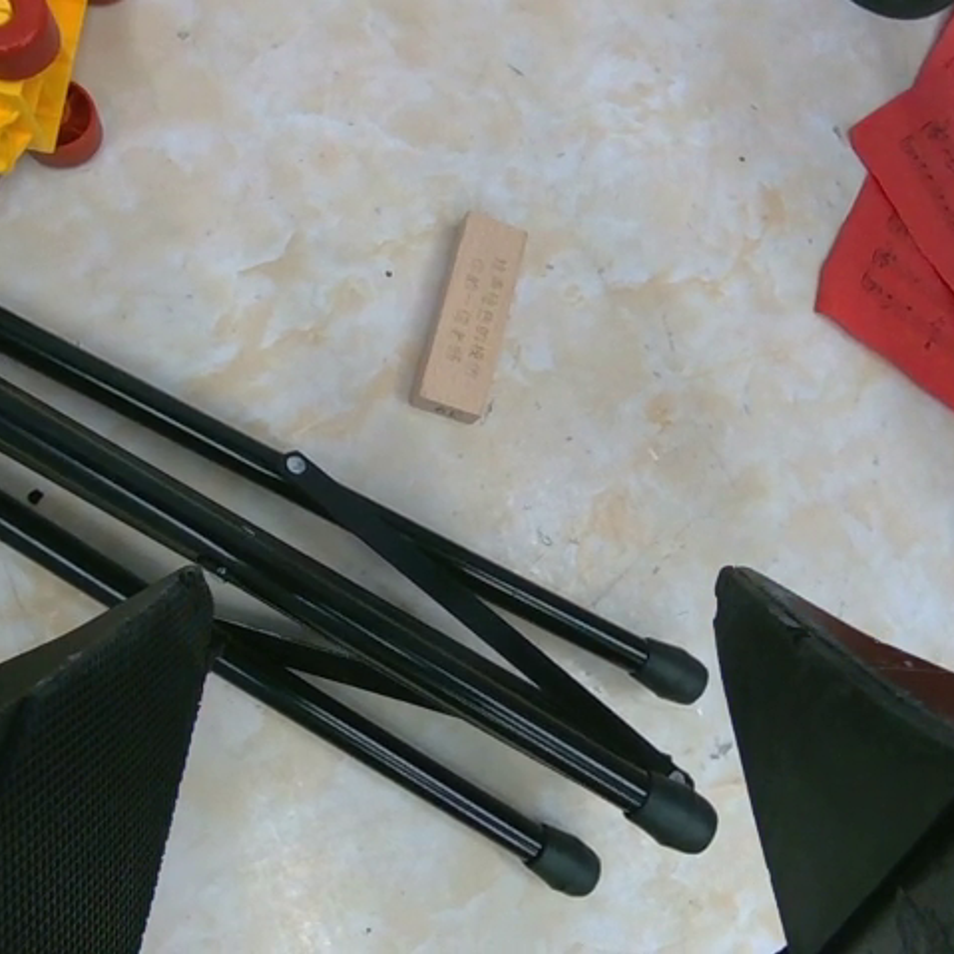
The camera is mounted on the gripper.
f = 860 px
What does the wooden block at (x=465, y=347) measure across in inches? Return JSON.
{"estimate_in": 0.9}
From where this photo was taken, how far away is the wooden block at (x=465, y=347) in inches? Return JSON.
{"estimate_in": 12.2}
